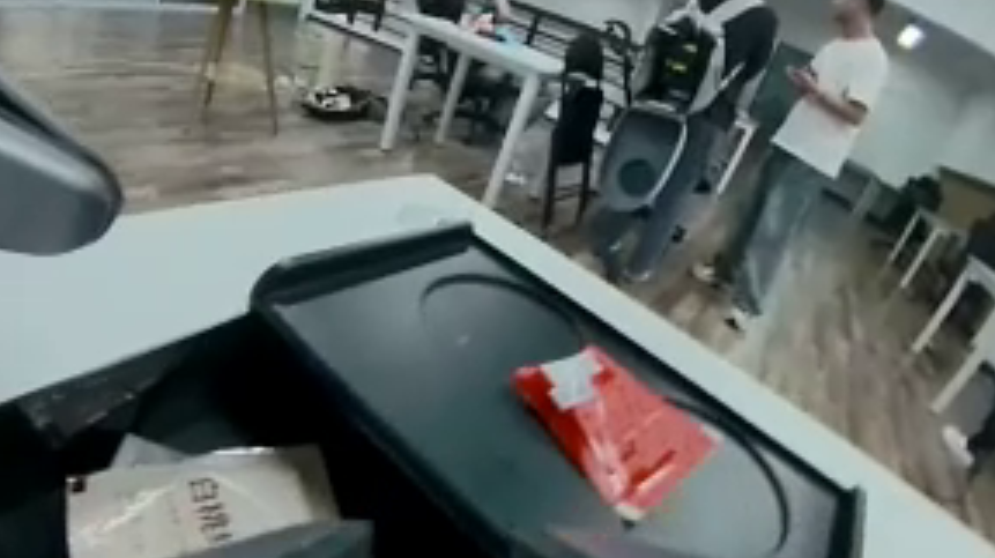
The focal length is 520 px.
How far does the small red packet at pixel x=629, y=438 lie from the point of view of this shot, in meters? Roughly 0.180 meters
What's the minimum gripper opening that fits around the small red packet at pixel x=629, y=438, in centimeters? Roughly 6.3 centimeters
